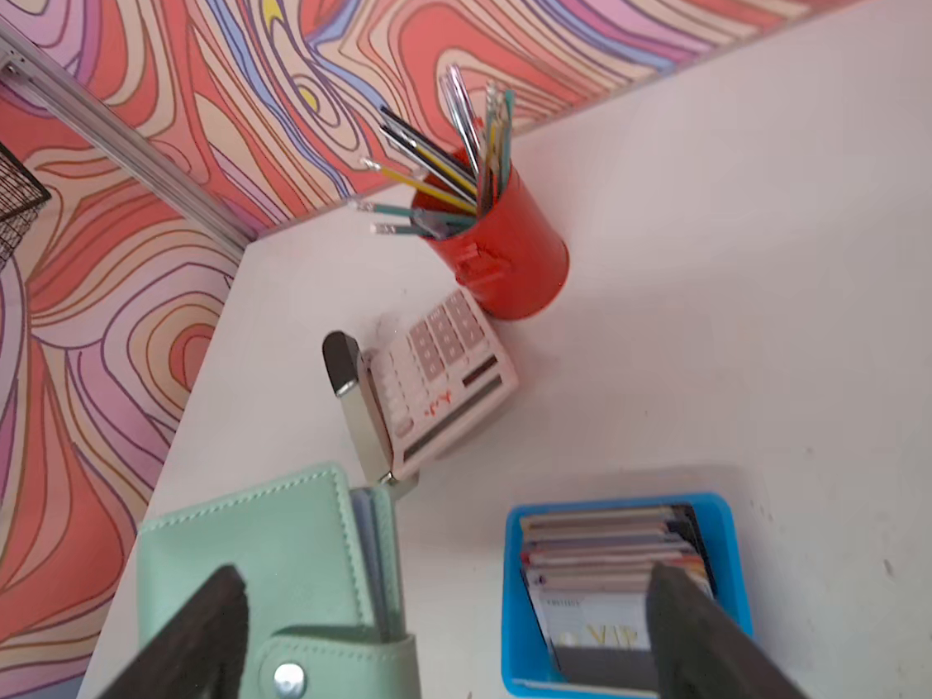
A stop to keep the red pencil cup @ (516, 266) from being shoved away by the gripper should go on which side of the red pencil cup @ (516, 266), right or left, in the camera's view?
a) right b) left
a
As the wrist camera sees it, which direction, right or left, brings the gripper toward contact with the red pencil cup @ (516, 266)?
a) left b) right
b
